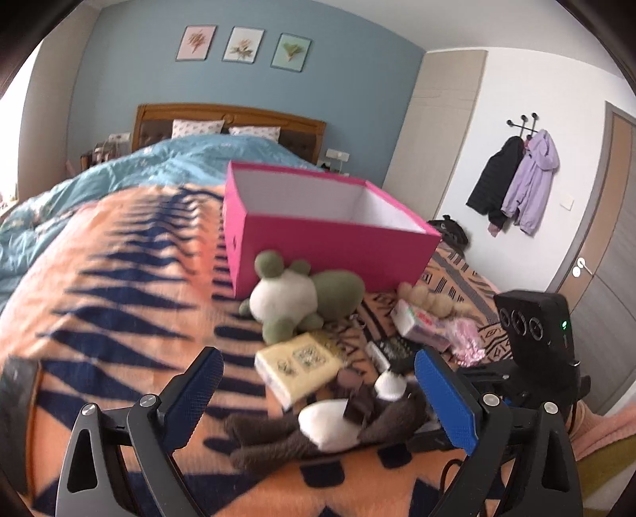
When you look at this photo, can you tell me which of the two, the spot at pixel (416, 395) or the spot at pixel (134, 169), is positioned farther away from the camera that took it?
spot at pixel (134, 169)
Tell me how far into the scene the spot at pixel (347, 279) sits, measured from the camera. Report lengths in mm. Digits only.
256
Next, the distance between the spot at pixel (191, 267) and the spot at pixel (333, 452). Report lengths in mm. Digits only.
268
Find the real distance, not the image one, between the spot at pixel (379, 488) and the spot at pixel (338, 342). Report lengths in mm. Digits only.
160
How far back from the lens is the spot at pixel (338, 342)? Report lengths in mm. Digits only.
263
